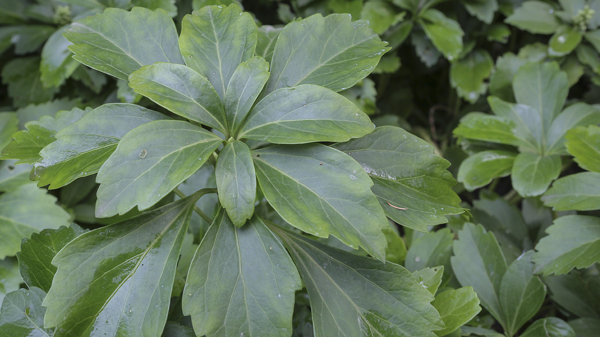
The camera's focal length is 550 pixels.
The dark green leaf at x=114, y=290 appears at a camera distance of 17.6 cm.
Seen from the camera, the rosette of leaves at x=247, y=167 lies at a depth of 17.4 cm.
